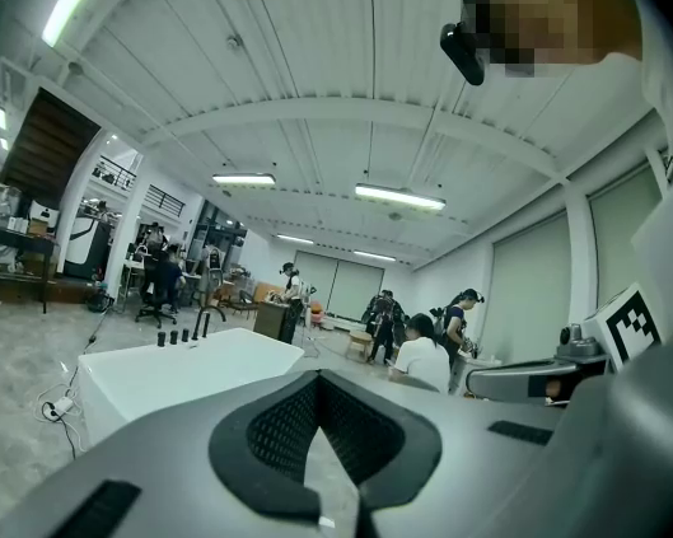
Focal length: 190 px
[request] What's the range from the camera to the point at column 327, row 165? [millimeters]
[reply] 2581
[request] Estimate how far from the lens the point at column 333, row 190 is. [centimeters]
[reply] 318.8
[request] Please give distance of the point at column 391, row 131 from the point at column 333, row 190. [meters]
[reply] 1.545
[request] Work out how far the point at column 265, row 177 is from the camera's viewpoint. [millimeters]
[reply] 2560
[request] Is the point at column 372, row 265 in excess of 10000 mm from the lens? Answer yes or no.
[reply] no
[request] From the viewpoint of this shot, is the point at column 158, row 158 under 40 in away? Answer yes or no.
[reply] no
